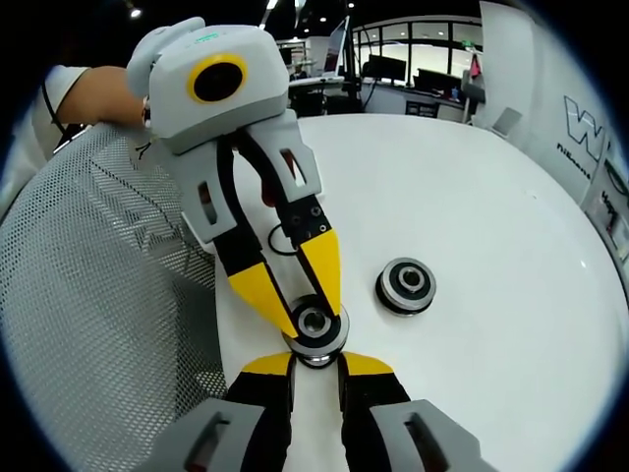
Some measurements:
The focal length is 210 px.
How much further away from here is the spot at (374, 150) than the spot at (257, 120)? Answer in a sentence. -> The depth of the spot at (374, 150) exceeds that of the spot at (257, 120) by 0.209 meters.
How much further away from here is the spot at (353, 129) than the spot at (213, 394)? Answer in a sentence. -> The depth of the spot at (353, 129) exceeds that of the spot at (213, 394) by 0.272 meters.
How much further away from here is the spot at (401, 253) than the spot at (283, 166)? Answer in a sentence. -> The depth of the spot at (401, 253) exceeds that of the spot at (283, 166) by 0.060 meters.
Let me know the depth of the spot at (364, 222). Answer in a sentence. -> The camera is separated from the spot at (364, 222) by 0.199 meters.
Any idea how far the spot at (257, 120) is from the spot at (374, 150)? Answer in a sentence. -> In the real scene, the spot at (257, 120) and the spot at (374, 150) are separated by 0.262 meters, point to point.
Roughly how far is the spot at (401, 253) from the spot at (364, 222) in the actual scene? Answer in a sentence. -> The spot at (364, 222) lies at a distance from the spot at (401, 253) of about 0.048 meters.
